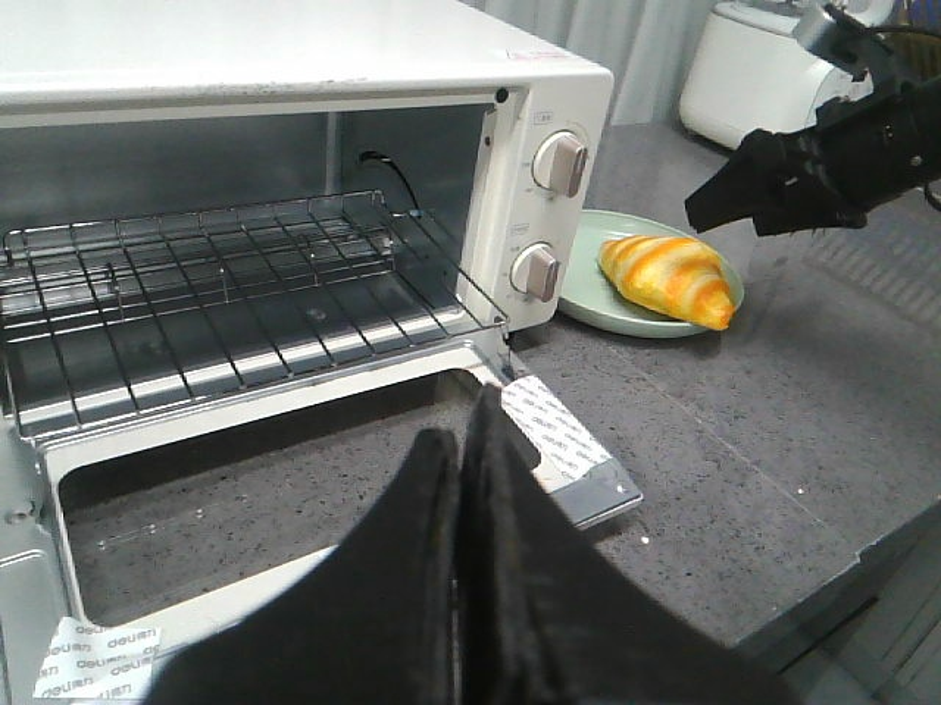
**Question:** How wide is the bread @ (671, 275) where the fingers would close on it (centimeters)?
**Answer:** 6.0

